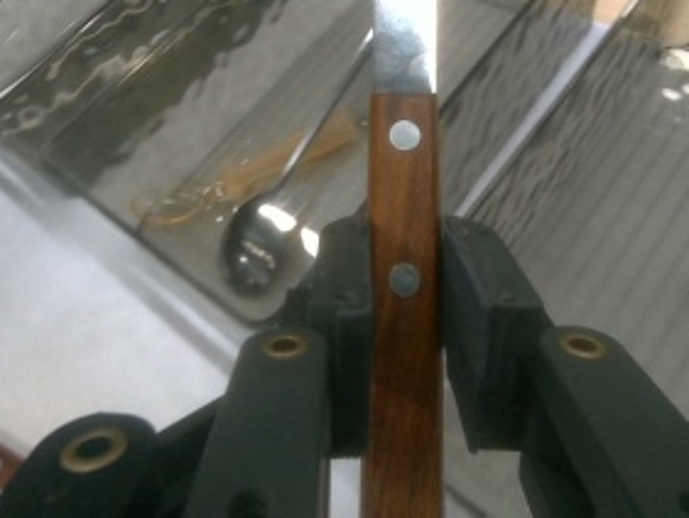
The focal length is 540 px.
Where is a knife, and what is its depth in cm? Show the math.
Location: (405, 195)
Endpoints: (371, 223), (437, 223)
Span in the image = 437 − 371 = 66 px
Actual span ≈ 1.1 cm
Depth = focal length × actual span / span in the image = 540 × 1.1 / 66 = 9.0 cm
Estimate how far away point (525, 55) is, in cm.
24.6
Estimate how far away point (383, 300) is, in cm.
8.5
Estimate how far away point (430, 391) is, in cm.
8.3
